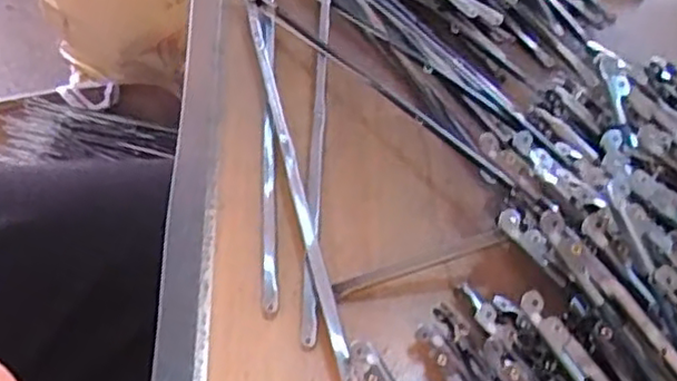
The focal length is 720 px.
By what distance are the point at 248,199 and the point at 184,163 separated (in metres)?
0.031

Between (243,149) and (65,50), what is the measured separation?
0.970m

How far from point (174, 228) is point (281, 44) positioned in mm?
103

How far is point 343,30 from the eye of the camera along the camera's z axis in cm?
32.4

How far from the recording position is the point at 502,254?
257mm

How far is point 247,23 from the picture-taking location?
1.030 ft

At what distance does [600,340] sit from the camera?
0.670ft

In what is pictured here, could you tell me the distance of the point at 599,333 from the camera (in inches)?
8.03

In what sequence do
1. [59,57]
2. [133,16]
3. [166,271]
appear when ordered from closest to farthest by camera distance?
1. [166,271]
2. [133,16]
3. [59,57]

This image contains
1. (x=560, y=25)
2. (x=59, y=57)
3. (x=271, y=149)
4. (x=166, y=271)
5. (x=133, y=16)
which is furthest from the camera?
(x=59, y=57)

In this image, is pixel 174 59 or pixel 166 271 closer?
pixel 166 271

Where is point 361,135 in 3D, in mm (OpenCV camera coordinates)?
(9, -22, 289)

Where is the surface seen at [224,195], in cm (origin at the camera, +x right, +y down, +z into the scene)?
(-4.3, 0.2, 26.8)

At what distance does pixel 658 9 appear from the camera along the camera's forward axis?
34.7cm

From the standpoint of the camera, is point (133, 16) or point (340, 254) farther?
point (133, 16)

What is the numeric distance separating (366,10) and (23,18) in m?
1.082

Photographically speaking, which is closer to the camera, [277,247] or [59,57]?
[277,247]

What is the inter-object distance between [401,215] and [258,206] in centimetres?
5.3

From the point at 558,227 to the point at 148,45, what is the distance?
0.884 metres

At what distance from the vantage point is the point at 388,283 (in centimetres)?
24.3

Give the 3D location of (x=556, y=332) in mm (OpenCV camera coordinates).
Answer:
(62, 40, 209)

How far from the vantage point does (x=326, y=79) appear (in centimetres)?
29.9

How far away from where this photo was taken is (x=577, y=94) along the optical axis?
0.285 m
